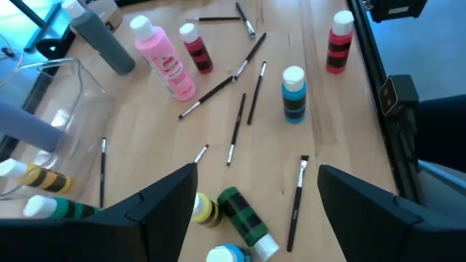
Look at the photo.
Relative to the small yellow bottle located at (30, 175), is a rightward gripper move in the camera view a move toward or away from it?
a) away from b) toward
a) away from

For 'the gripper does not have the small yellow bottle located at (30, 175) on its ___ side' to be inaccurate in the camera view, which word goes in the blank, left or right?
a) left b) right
a) left

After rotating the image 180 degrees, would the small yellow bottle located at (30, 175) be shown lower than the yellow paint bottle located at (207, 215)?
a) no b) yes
b) yes

